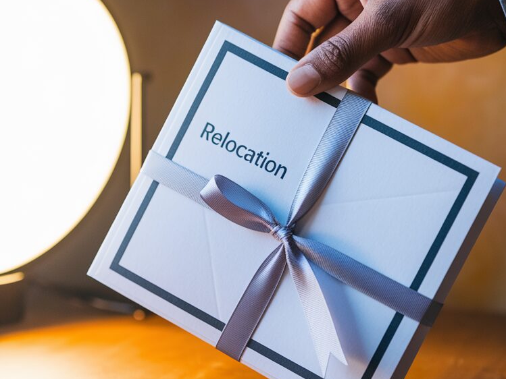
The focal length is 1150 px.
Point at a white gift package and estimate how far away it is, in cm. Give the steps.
Pixel: (297, 235)
Edge pixels: (154, 145), (438, 312)
Span in the image = sqrt((438 - 154)**2 + (312 - 145)**2) = 329 px
True span ~ 18.7 cm
Distance from the camera = focal length * true span / span in the image = 1150 * 18.7 / 329 = 65.4 cm
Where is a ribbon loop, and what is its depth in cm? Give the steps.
Pixel: (237, 204)
Edge pixels: (205, 185), (274, 227)
Span in the image = sqrt((274 - 205)**2 + (227 - 185)**2) = 81 px
True span ~ 4.6 cm
Distance from the camera = focal length * true span / span in the image = 1150 * 4.6 / 81 = 65.3 cm
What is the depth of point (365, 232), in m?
0.644
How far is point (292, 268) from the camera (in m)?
0.645
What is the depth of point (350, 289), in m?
0.641
